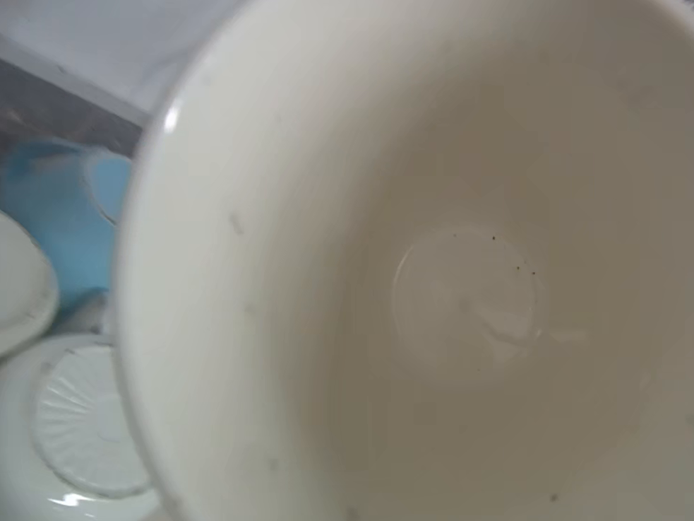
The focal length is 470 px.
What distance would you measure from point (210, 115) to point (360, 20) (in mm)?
21

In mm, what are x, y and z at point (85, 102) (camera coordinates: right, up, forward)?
(-218, 128, 492)

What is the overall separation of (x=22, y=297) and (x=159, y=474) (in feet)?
0.768

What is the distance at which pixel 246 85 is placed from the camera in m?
0.063

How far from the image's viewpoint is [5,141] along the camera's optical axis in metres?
0.411

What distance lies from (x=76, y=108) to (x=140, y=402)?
478 millimetres

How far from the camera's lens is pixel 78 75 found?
0.512m

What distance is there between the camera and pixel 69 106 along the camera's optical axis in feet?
1.558

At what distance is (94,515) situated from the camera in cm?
23.9

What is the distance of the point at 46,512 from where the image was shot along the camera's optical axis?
0.227m

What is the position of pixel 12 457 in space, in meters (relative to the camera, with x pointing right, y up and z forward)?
(-0.126, -0.073, 0.223)

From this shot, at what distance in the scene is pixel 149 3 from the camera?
0.491m

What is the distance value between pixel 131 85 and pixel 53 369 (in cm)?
37.5

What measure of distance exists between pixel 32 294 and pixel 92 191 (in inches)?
2.32

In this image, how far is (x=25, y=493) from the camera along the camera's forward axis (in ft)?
0.732

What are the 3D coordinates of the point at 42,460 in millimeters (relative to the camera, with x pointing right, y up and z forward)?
(-120, -77, 229)

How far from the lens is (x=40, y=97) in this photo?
1.495 feet
